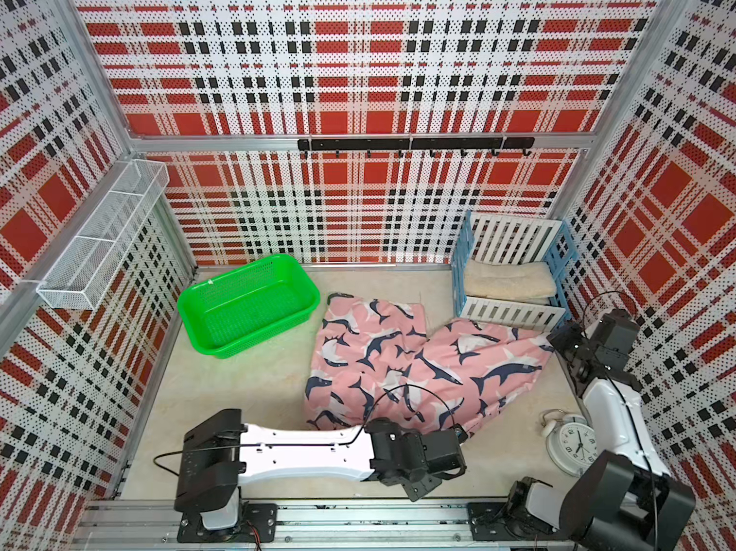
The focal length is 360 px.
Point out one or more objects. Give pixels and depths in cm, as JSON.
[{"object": "beige folded towel", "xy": [494, 282], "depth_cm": 110.0}, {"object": "green plastic basket", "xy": [233, 313], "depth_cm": 111.0}]
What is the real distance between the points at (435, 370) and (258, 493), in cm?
52.0
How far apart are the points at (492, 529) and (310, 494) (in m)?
0.39
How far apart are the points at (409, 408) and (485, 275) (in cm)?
53.2
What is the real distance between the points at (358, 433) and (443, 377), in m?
0.50
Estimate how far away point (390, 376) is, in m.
0.95
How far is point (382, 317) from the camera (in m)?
1.10
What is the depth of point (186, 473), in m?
0.44
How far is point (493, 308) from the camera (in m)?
1.03
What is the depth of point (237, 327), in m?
1.08
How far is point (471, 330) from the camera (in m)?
1.00
